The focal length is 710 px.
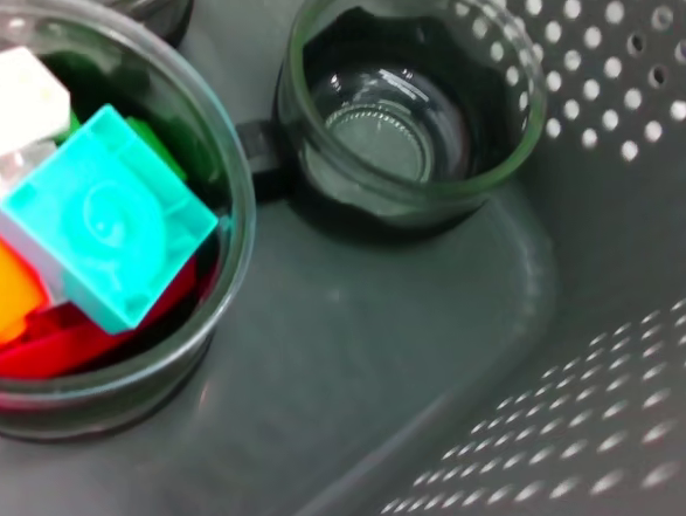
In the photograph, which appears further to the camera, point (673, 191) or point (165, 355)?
point (673, 191)

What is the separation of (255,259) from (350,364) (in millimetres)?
43

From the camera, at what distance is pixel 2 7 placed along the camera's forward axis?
0.13m

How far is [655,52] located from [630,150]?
0.03 meters

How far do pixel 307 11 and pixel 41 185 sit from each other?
100 mm

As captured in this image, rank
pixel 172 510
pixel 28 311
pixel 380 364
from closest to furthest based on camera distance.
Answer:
pixel 28 311
pixel 172 510
pixel 380 364

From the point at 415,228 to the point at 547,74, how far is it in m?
0.06

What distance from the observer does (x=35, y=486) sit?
185 millimetres

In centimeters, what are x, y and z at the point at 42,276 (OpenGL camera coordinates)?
(-5.6, -0.4, -13.3)

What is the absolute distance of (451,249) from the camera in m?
0.24

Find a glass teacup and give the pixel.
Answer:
(413, 102)

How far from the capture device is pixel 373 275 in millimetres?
226

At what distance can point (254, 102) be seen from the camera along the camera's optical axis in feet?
0.78

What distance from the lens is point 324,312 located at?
0.716 ft

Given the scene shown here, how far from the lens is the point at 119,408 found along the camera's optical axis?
150mm

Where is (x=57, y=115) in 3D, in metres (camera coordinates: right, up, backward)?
(-0.056, 0.028, -0.141)

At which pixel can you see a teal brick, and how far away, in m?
(104,219), 0.136 m

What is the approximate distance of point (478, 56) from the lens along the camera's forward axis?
0.23 metres

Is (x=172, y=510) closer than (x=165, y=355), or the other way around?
(x=165, y=355)
